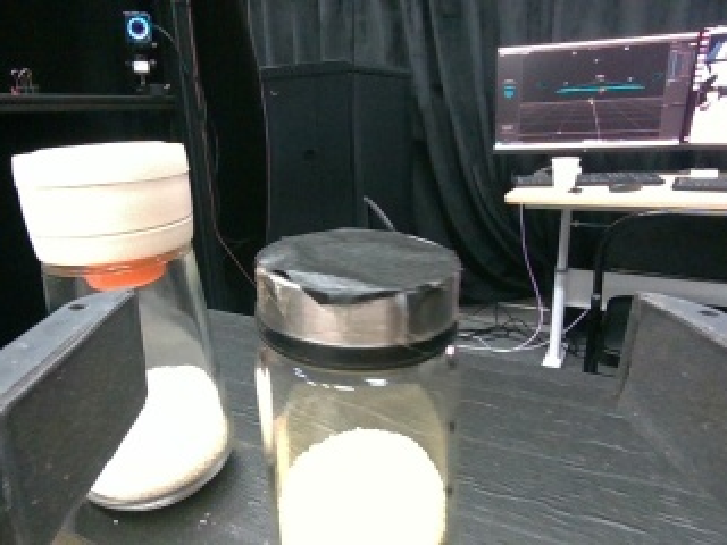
1. I'm trying to figure out if point 298,344 or point 37,291 is closer to the camera. Which?
point 298,344
2. Calculate the distance from point 223,332 to point 37,291. In mm, please.
1098
3. quick q: point 460,35 under 5000 mm from the cam? Return a boolean.
True
